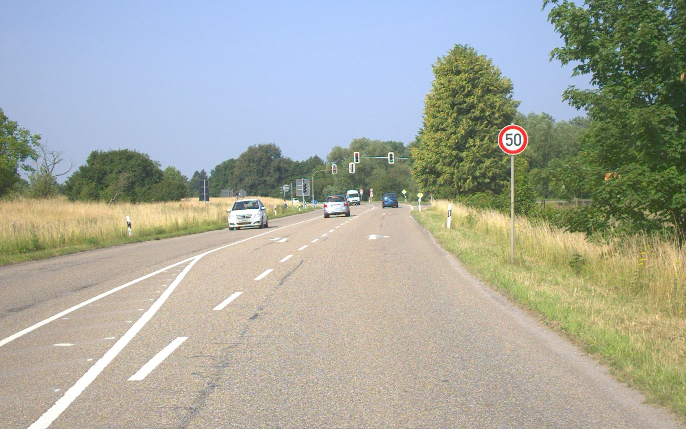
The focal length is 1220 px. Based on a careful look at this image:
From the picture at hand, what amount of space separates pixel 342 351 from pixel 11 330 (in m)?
4.21

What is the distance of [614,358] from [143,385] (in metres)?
4.25

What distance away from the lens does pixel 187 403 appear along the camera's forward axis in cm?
894

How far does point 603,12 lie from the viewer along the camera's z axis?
24664 millimetres

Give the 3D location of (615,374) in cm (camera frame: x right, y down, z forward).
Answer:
(236, 140, 1051)

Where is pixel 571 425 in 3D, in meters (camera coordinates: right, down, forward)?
(1.54, 1.43, 8.19)

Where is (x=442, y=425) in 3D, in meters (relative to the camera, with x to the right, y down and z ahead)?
(0.68, 1.44, 8.21)

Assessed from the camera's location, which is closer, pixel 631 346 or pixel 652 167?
pixel 631 346

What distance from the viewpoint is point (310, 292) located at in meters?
19.2

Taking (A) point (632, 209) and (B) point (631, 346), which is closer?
(B) point (631, 346)

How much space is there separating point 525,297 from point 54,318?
21.5ft

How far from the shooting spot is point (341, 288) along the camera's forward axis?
65.3 feet

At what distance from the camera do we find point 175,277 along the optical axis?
22.9 metres

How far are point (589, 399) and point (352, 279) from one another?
12.9m

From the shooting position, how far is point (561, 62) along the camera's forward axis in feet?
81.9

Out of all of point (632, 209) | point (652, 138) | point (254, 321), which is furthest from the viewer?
point (632, 209)

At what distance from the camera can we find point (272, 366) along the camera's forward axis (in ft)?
35.8

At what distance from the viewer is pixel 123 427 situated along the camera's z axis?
8093mm

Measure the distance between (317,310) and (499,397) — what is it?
22.5 feet

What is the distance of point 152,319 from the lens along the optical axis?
49.4 feet

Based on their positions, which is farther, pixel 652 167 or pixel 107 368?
pixel 652 167

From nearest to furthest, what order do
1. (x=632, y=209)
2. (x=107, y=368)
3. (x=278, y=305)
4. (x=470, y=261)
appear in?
(x=107, y=368) < (x=278, y=305) < (x=632, y=209) < (x=470, y=261)

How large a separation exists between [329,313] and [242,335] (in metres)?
2.62
